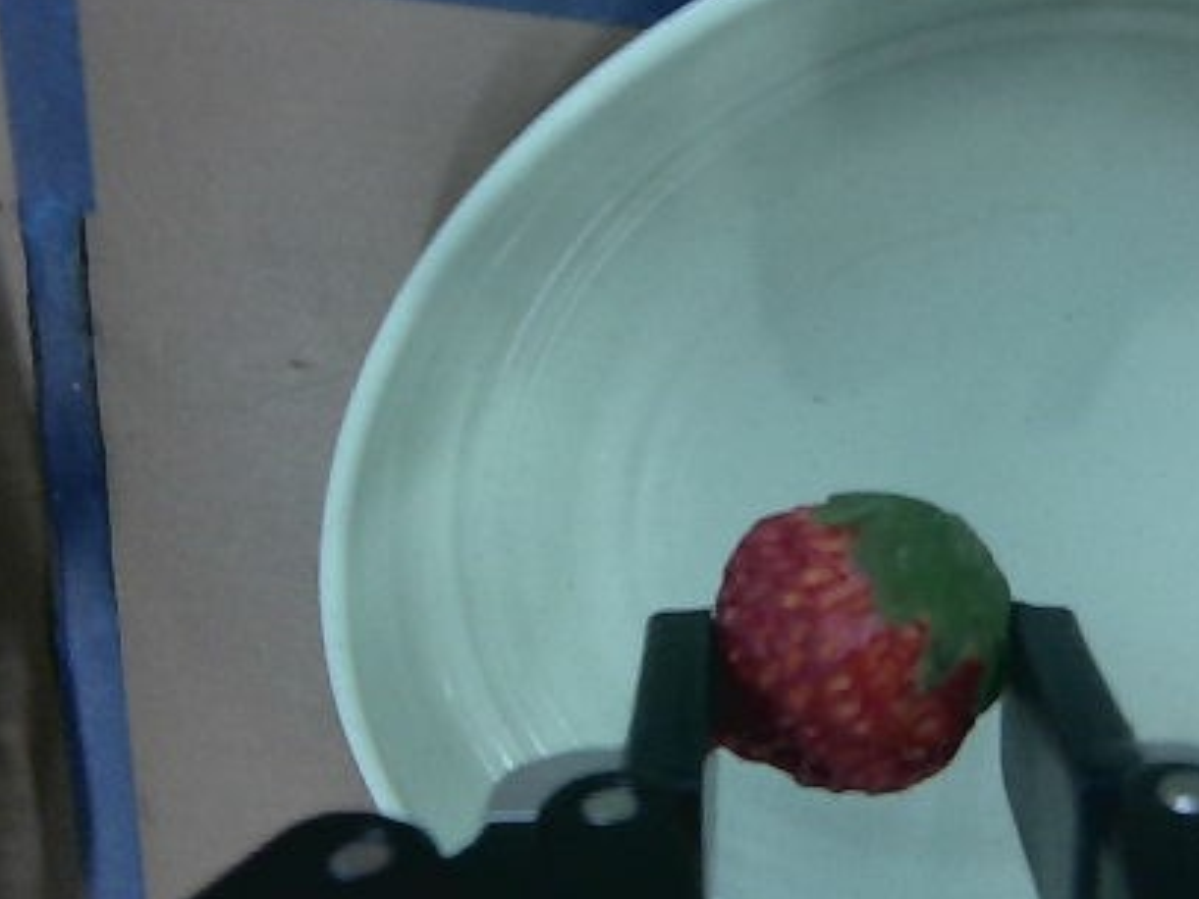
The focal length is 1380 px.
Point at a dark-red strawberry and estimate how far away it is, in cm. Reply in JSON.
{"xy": [864, 608], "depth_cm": 14.0}
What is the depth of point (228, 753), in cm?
22.2
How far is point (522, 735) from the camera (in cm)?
20.2
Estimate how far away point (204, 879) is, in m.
0.235
